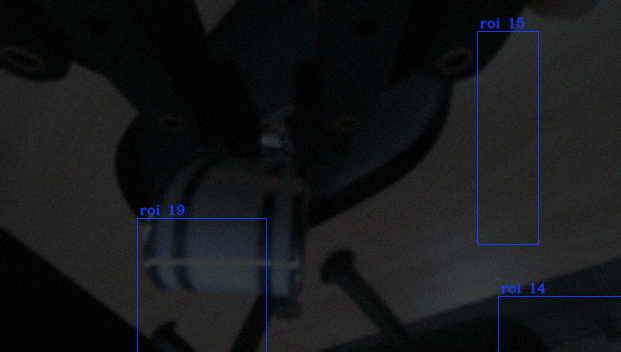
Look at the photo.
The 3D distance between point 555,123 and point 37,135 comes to 45.2 centimetres.
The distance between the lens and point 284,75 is 23.2 centimetres.
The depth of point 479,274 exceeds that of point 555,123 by 7.5 centimetres.
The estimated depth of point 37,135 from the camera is 31.8 centimetres.
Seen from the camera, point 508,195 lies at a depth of 24.2 centimetres.
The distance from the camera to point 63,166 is 33.2 centimetres.
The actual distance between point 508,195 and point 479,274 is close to 8.5 centimetres.
